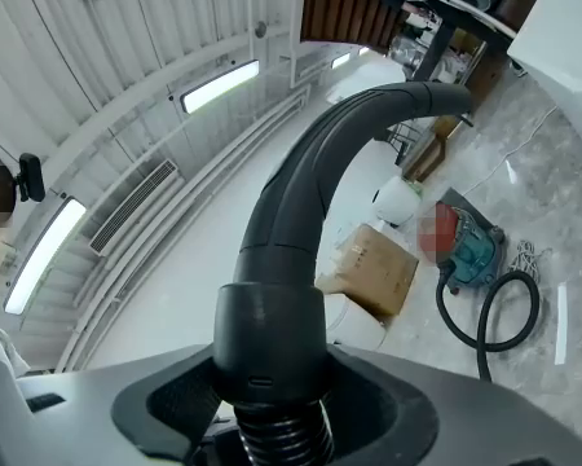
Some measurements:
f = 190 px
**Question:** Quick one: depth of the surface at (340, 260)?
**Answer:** approximately 5.6 feet

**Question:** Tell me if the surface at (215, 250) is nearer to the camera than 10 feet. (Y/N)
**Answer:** Y

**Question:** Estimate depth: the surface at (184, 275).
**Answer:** approximately 7.3 feet

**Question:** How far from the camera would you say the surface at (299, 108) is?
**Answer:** approximately 12.1 feet

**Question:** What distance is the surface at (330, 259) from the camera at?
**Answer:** approximately 6.2 feet

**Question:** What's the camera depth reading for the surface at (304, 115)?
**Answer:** approximately 12.2 feet

